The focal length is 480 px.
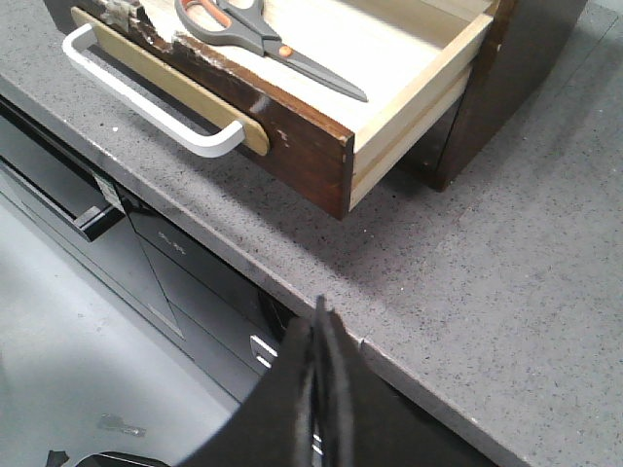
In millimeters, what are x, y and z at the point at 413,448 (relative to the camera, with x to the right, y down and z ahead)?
(14, 30, 64)

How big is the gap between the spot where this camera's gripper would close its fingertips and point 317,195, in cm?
19.6

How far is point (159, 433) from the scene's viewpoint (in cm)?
115.9

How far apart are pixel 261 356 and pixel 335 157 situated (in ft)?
1.64

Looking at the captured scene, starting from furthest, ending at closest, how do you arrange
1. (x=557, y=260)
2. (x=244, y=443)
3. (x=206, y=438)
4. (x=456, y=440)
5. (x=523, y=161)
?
1. (x=206, y=438)
2. (x=523, y=161)
3. (x=557, y=260)
4. (x=456, y=440)
5. (x=244, y=443)

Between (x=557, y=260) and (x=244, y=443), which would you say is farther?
(x=557, y=260)

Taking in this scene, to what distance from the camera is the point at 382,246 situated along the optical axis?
42.5 centimetres

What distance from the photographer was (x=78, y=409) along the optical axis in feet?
3.90

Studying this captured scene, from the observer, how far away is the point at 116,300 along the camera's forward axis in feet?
4.45

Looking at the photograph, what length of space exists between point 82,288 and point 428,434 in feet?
4.82

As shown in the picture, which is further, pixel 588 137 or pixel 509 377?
pixel 588 137

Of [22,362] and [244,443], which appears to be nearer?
[244,443]

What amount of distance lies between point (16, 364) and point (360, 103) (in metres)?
1.28

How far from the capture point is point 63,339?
4.223ft

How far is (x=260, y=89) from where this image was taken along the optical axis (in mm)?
269

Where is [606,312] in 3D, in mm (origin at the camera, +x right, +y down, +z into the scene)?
(243, 74, 394)

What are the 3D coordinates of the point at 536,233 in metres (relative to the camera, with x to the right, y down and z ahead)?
(0.208, 0.010, 0.439)

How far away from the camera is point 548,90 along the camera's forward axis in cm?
55.7

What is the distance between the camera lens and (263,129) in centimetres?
29.7

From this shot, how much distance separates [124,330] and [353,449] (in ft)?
4.47

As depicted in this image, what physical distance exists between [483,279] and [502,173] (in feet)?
0.42

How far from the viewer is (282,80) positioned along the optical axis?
0.38m

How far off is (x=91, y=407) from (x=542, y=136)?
1.17 metres

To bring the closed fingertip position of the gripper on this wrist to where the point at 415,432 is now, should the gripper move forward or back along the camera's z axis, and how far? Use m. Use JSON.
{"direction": "back", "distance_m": 0.048}

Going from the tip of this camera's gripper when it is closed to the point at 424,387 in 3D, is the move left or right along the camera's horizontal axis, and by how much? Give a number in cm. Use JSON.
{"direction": "right", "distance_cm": 8.3}

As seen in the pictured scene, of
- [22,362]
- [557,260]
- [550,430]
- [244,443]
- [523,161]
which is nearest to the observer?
[244,443]

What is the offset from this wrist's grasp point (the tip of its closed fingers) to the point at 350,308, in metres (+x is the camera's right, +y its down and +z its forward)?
(0.031, 0.039, 0.273)
